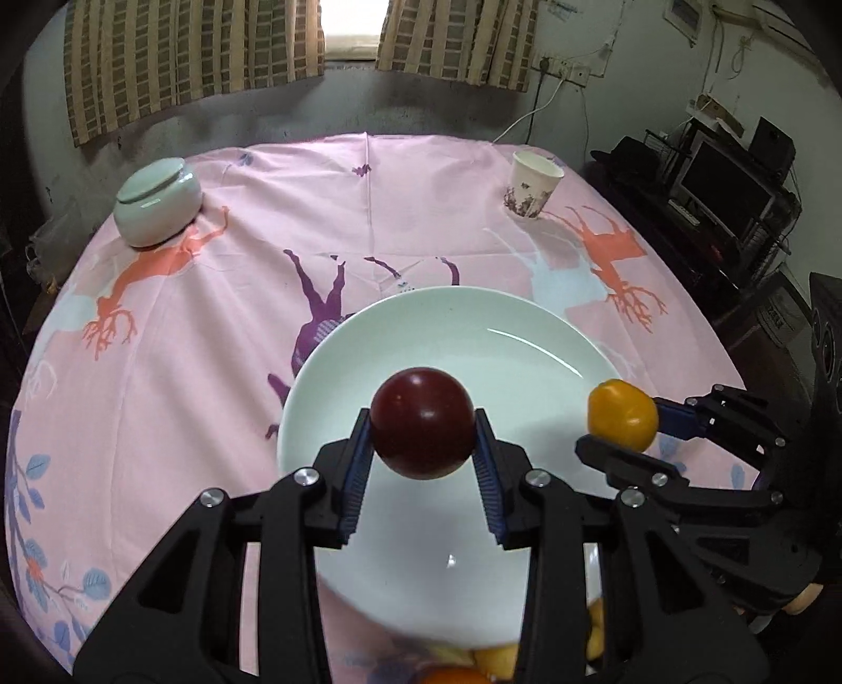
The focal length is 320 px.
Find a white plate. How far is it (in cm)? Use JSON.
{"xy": [422, 566], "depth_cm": 15.8}
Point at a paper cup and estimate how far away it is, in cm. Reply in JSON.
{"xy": [536, 177], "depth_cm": 34.8}
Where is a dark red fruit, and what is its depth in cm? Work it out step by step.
Location: (422, 412)
Endpoints: (371, 426), (474, 420)
Size in the image = √((474 - 371)² + (426 - 420)²) = 103 px
Actual size ≈ 3.5 cm
Distance from the camera = focal length · actual size / size in the image = 320 · 3.5 / 103 = 10.9 cm
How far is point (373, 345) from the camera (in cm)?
23.4
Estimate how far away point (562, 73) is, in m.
0.79
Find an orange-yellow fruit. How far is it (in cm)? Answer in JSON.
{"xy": [621, 412], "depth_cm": 12.9}
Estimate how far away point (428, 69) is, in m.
0.68
